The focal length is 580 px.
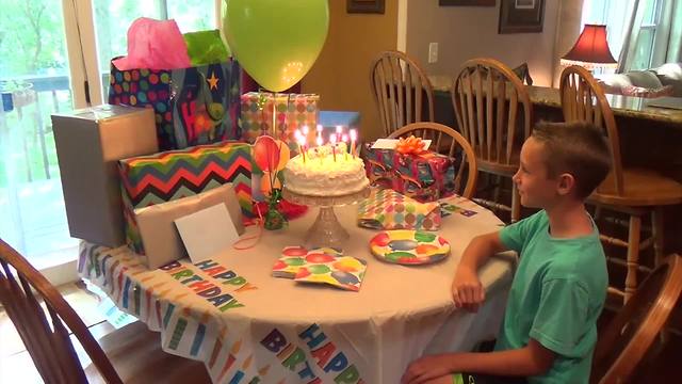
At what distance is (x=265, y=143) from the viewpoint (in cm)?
159

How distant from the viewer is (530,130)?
8.21ft

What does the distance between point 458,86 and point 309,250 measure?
1.56 meters

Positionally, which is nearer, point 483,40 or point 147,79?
point 147,79

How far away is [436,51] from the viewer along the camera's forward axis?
373 cm

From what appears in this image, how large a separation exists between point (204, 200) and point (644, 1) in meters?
5.89

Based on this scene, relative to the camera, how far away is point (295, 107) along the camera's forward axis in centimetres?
175

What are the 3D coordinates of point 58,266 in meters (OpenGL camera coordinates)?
(-1.40, -0.37, -2.87)

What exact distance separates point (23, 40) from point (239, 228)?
1.79 metres

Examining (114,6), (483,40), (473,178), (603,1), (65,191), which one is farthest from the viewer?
(603,1)

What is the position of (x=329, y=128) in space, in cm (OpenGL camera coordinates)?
(-5, 28, -254)

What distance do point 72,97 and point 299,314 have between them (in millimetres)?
2176

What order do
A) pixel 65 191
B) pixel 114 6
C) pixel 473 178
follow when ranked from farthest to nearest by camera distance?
pixel 114 6 → pixel 473 178 → pixel 65 191

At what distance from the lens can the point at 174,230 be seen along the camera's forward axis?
1.38 m

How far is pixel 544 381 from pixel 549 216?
0.35 meters

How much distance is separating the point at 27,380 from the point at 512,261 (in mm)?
1839

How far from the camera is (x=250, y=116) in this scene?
69.8 inches

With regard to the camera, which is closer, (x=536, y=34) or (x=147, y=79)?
(x=147, y=79)

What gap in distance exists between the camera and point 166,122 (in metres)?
1.52

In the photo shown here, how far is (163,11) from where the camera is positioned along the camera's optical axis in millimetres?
3061

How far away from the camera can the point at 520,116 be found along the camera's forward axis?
10.1 feet

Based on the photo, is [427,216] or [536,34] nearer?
[427,216]

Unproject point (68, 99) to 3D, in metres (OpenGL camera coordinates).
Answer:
(-1.33, 0.45, -2.83)
